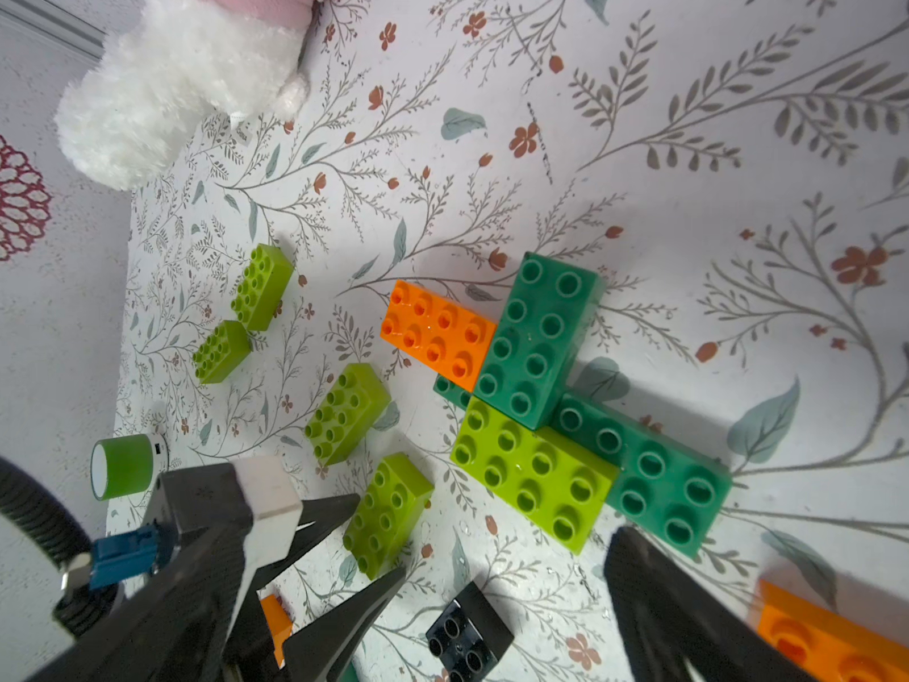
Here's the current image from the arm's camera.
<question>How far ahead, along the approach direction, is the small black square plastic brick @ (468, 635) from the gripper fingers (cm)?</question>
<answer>about 4.6 centimetres</answer>
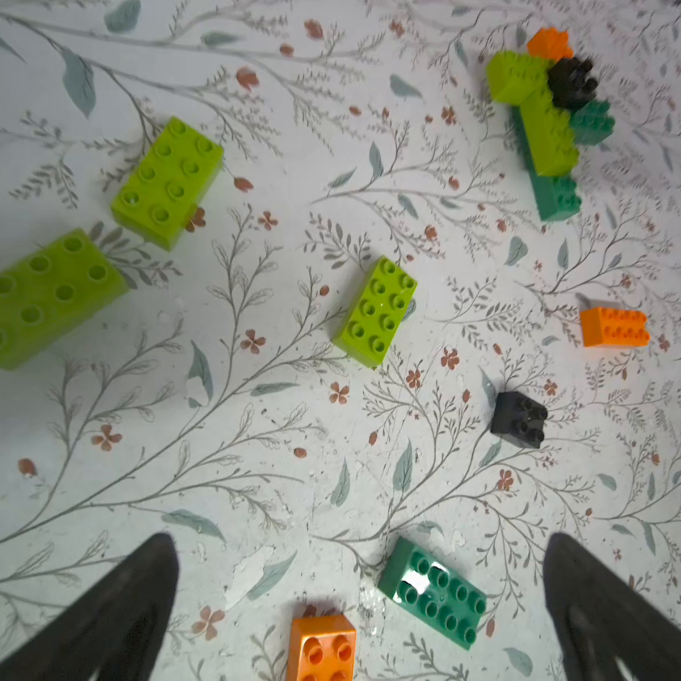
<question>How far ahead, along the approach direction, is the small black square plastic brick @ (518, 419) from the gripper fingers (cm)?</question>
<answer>about 16.4 centimetres</answer>
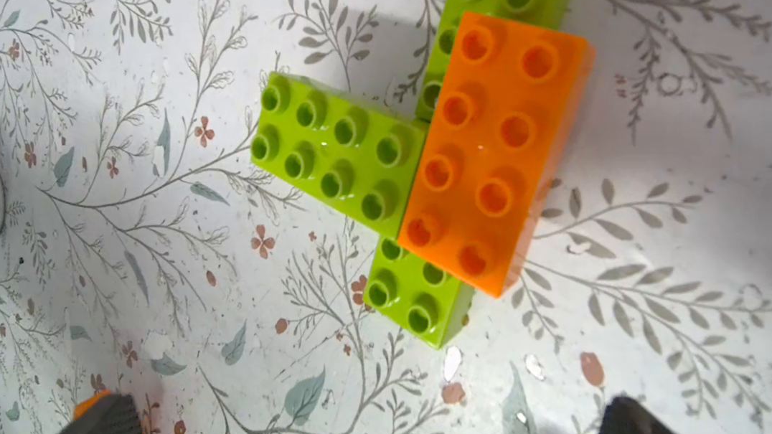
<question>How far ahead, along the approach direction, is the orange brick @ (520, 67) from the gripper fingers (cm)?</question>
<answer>about 5.0 centimetres</answer>
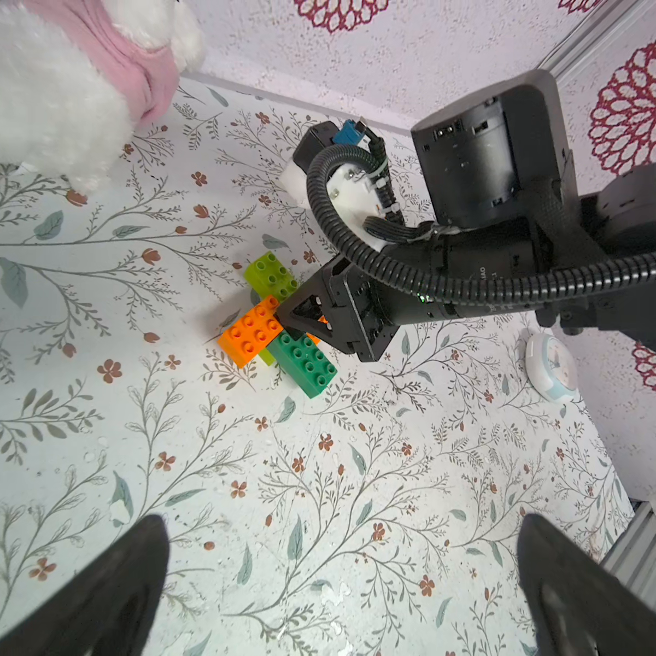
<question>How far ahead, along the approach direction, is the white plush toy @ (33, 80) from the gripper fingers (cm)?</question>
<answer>about 21.4 centimetres</answer>
